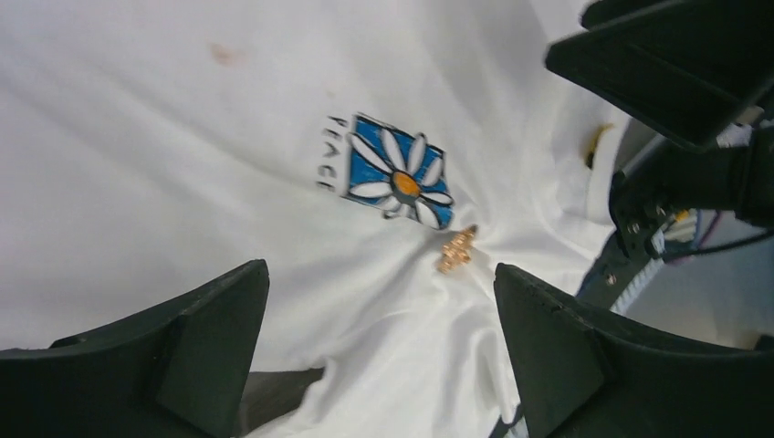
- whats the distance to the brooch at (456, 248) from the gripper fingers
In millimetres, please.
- 132 millimetres.
